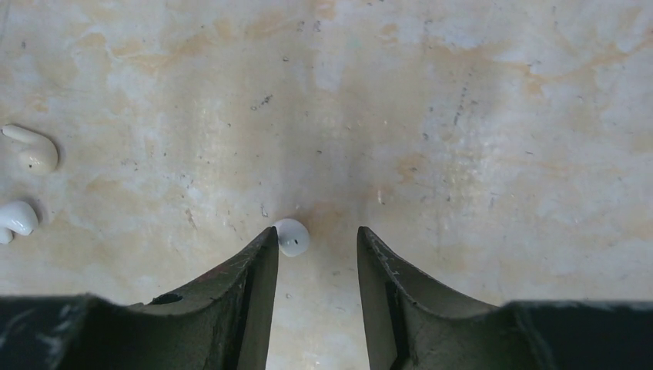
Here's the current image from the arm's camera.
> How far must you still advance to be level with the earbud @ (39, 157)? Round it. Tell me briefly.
The approach depth from the fingertips to the earbud @ (39, 157) is about 3 centimetres.
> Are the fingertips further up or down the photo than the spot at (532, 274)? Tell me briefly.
In the photo, the fingertips appear further up.
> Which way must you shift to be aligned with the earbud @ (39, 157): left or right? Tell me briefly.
Horizontally, the earbud @ (39, 157) is offset from the gripper to the left.
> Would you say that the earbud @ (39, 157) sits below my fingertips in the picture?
No.
